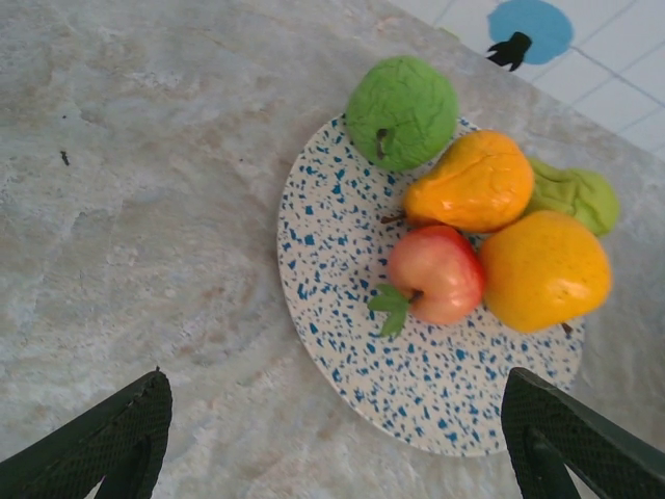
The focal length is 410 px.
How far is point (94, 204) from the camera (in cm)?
21.5
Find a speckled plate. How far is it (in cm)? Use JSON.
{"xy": [428, 385], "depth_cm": 25.5}
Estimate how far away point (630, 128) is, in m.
0.48
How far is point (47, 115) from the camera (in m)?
0.22
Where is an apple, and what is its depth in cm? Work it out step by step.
Location: (434, 269)
Edges: (378, 288), (480, 266)
Apparent span = √((480 - 378)² + (288 - 266)²) = 104 px
Actual span ≈ 6.2 cm
Depth = focal length · actual span / apparent span = 410 · 6.2 / 104 = 24.4 cm
